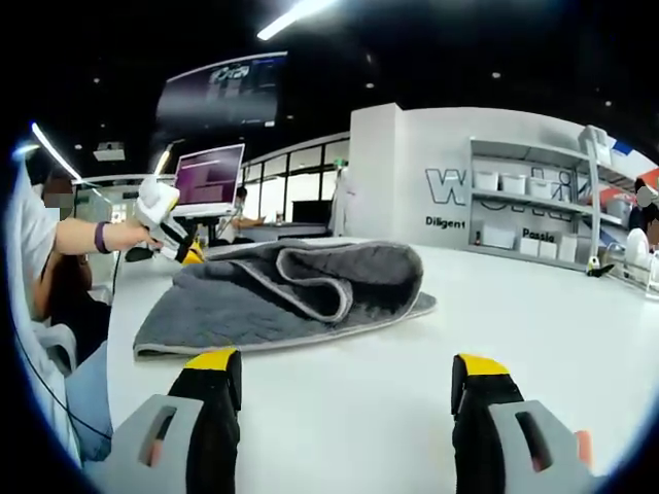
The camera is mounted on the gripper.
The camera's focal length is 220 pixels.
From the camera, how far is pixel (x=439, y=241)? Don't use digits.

nine feet

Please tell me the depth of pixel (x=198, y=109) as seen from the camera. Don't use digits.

two feet

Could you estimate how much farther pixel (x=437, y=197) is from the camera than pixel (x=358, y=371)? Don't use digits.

eight feet

